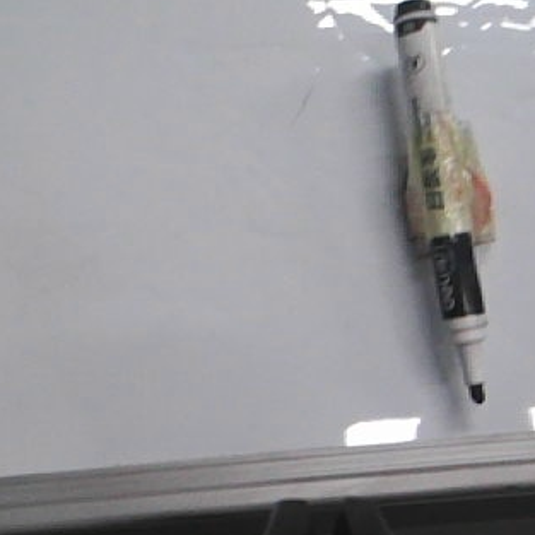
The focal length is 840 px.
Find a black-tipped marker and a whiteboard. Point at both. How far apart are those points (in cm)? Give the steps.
Black-tipped marker: at (445, 199), depth ≈ 27.8 cm
Whiteboard: at (35, 202), depth ≈ 29.0 cm
Gap across the image ≈ 13.9 cm
Depth gap = 29.0 − 27.8 = 1.2 cm
Distance = √(gap across the image² + depth gap²) = √(13.9² + 1.2²) = 14.0 cm
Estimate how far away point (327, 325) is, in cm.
29.2
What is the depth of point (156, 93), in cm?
29.6
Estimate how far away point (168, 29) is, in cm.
29.8
